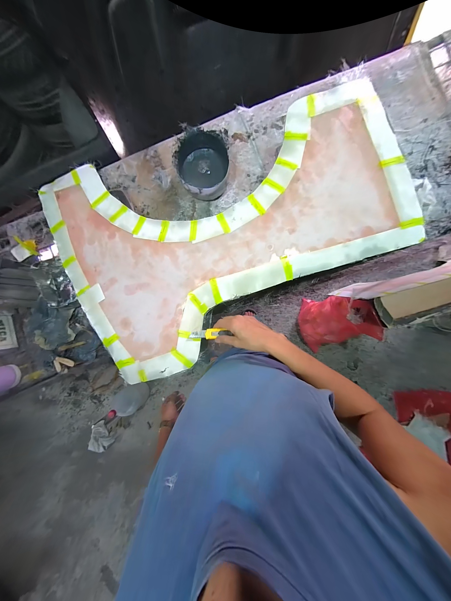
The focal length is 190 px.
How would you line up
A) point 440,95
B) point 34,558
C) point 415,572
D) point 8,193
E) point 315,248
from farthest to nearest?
point 34,558 > point 8,193 > point 440,95 > point 315,248 > point 415,572

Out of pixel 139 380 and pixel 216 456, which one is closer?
pixel 216 456

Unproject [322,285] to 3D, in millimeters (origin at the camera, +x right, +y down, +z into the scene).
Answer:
(658, -105, 1295)

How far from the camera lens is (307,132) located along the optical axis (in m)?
0.487

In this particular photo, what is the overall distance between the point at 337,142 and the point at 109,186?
749mm

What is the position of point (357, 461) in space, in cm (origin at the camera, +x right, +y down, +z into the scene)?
(11.9, 14.6, 17.3)

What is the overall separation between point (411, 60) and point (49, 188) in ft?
3.785

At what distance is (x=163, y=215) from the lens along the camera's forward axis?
708 millimetres

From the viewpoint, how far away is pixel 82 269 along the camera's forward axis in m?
0.528

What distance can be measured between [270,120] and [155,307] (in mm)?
735

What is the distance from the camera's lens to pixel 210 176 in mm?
645

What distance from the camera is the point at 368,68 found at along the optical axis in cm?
61.7

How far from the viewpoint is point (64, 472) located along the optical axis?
1.408 meters

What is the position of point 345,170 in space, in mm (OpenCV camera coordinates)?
(293, -317, 466)

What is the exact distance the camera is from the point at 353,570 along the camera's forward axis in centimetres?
12.8

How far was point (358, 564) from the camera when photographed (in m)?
0.130

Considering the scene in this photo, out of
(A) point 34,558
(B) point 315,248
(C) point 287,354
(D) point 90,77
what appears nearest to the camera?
(C) point 287,354

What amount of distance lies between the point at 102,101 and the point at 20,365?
1240 millimetres

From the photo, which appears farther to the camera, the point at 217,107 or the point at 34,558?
the point at 34,558

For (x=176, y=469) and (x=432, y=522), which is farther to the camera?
(x=176, y=469)

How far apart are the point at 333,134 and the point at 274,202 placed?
8.70 inches

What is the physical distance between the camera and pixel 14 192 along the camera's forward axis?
1250mm

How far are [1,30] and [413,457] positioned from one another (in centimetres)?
183.0
